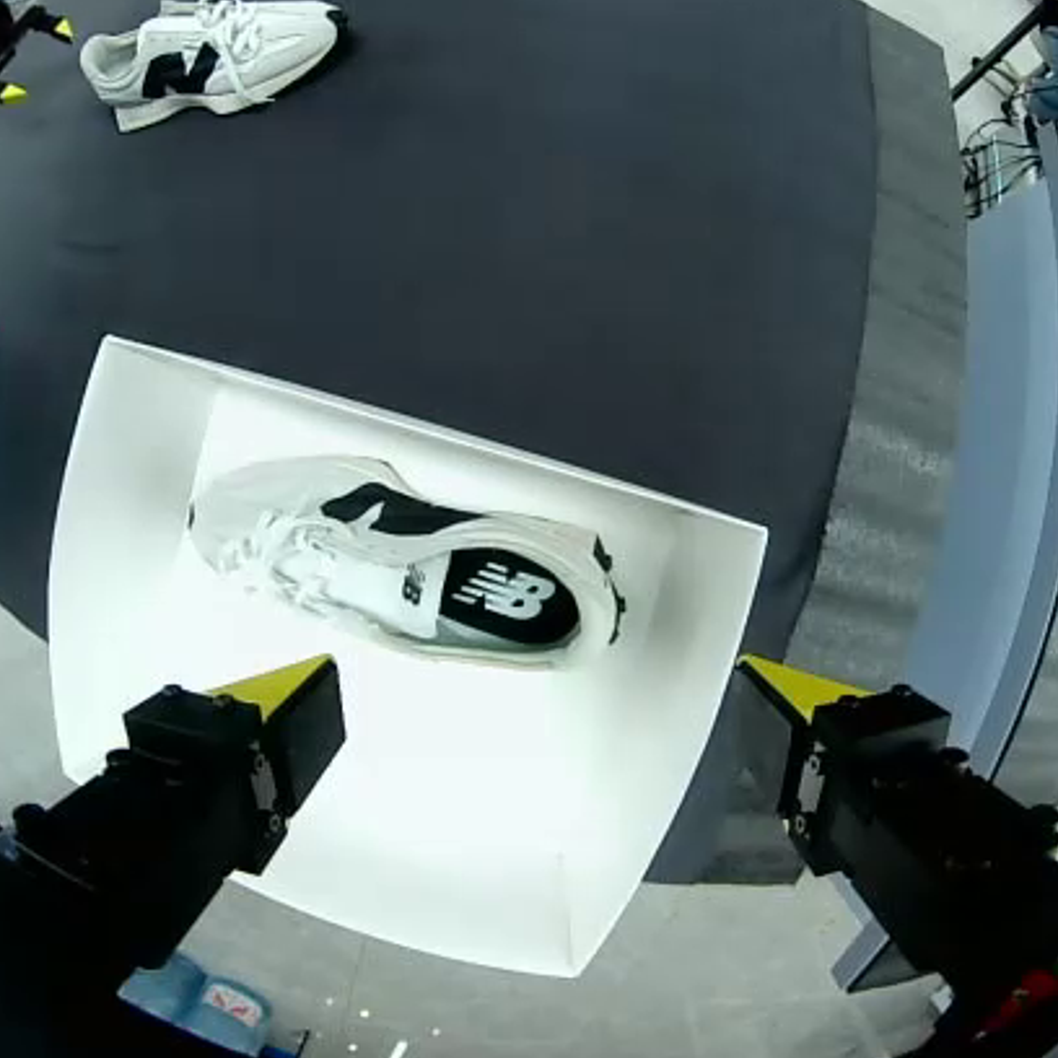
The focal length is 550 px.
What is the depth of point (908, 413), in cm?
38.6
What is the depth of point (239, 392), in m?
0.375
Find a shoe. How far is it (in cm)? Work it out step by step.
Location: (328, 535)
Edges: (381, 638), (427, 500)
Size in the image = sqrt((427 - 381)^2 + (638 - 500)^2) = 145 px
True size ≈ 8.4 cm
Depth = focal length * true size / size in the image = 550 * 8.4 / 145 = 31.9 cm
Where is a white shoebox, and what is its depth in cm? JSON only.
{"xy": [483, 823], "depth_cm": 36.2}
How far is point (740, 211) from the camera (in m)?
0.390
